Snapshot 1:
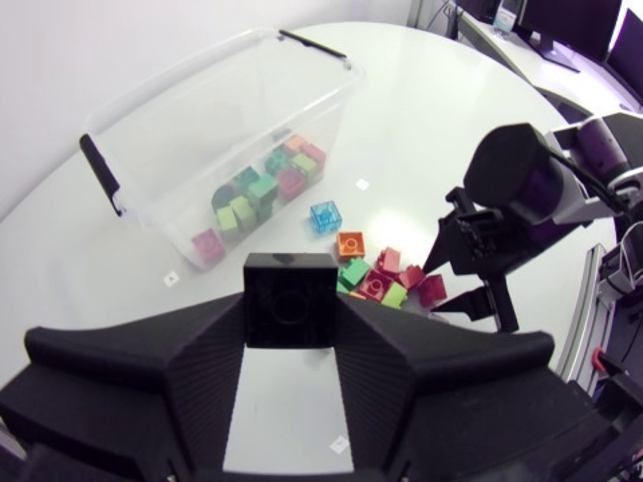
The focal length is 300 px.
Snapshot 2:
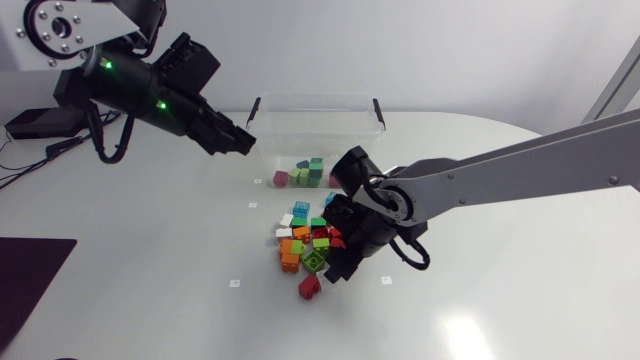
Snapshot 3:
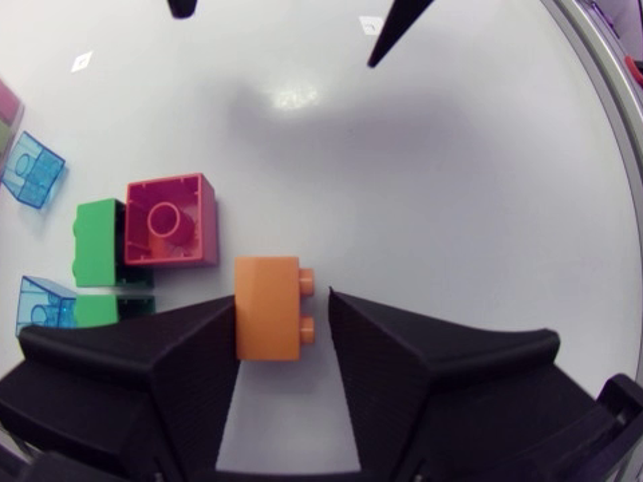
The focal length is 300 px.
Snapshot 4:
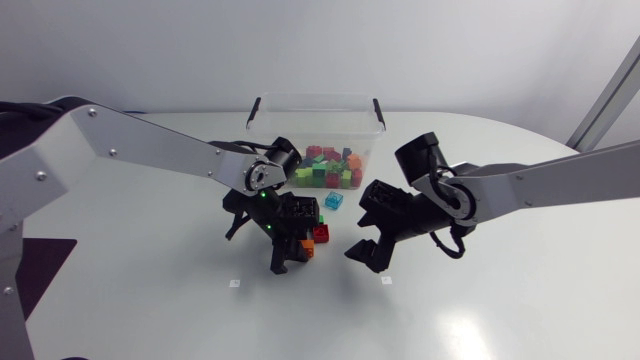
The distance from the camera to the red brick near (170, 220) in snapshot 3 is ten centimetres.
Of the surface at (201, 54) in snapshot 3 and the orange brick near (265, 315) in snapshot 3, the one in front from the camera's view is the orange brick near (265, 315) in snapshot 3.
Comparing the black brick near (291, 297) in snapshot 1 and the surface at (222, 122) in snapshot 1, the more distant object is the surface at (222, 122) in snapshot 1.
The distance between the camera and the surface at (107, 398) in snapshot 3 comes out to three centimetres.
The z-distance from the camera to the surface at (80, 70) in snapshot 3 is thirteen centimetres.
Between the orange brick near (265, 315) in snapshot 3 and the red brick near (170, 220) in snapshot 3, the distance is five centimetres.
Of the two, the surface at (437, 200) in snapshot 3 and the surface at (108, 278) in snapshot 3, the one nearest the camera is the surface at (108, 278) in snapshot 3.
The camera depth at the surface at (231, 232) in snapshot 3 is twelve centimetres.
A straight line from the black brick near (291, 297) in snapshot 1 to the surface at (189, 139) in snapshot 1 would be thirty-five centimetres long.
